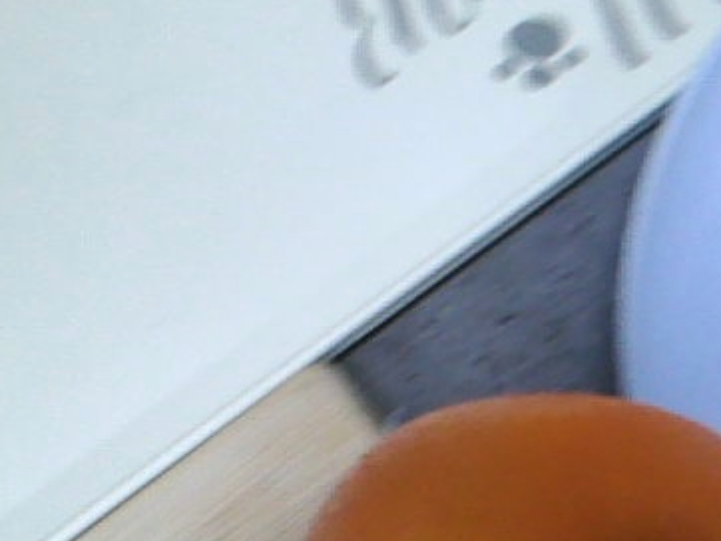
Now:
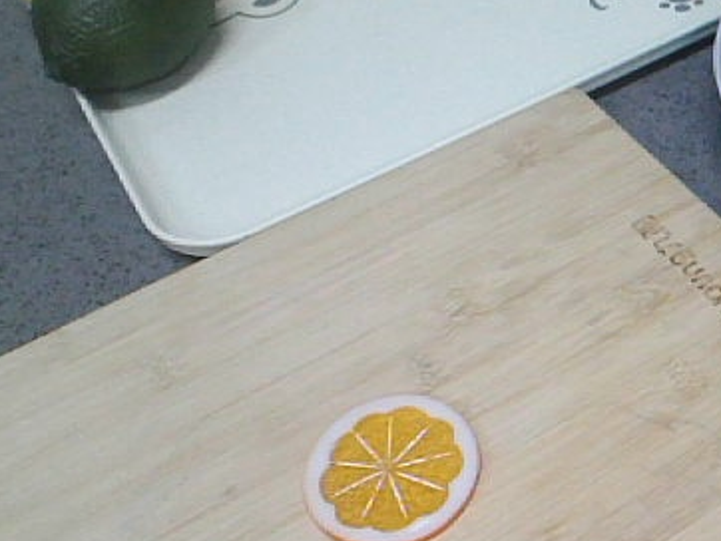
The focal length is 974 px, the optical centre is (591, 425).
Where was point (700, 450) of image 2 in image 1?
out of view
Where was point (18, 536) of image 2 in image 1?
out of view
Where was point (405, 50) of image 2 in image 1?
out of view
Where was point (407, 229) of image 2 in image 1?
out of view
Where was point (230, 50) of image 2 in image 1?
out of view
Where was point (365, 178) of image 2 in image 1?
out of view
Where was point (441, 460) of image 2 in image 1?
out of view
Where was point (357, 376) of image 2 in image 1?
out of view
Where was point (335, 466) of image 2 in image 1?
out of view
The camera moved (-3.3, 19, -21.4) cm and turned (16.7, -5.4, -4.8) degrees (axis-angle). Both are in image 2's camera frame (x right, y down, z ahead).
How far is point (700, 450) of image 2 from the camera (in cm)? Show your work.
Match in image 1: out of view, so can't triangulate
Depth ≈ 32.0 cm
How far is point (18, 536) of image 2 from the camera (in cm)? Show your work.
Match in image 1: out of view, so can't triangulate
Depth ≈ 31.7 cm
